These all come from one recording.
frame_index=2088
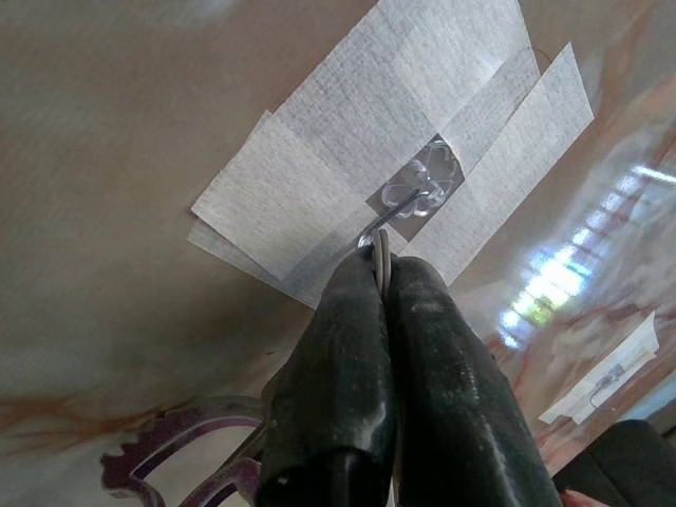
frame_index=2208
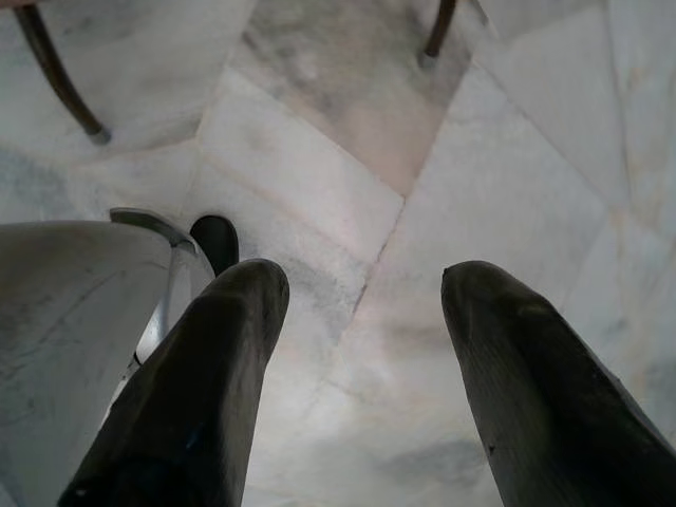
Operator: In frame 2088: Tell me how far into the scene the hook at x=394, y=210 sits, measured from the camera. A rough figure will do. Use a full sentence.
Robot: The camera's distance to the hook at x=394, y=210 comes out to 12 cm.
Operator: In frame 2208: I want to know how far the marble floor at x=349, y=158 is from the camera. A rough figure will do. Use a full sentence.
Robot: The camera's distance to the marble floor at x=349, y=158 comes out to 63 cm.
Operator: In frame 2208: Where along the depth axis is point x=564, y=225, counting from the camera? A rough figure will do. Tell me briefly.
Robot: The scene depth at point x=564, y=225 is 70 cm.
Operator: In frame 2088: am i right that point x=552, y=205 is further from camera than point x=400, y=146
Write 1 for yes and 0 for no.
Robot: 1
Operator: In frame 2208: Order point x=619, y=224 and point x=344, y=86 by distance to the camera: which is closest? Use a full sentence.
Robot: Point x=619, y=224 and point x=344, y=86 differ in depth, and the closer of them is point x=344, y=86.
